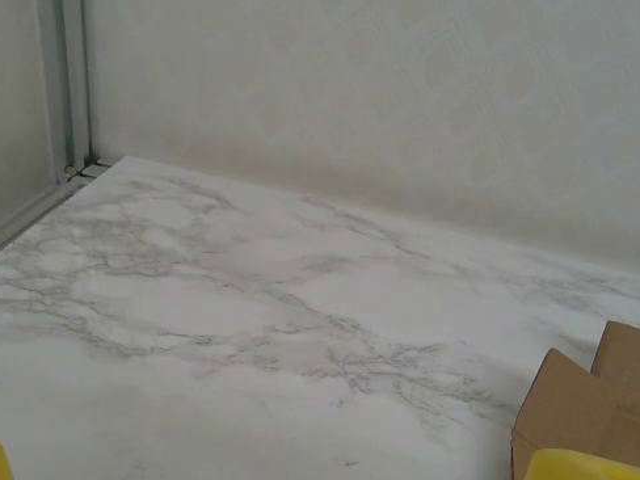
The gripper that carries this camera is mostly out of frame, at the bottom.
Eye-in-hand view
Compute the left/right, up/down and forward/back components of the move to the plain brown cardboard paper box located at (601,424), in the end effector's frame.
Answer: Right by 0.165 m, down by 0.101 m, forward by 0.127 m.
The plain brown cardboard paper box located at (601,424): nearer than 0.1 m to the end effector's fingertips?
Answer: Nope.
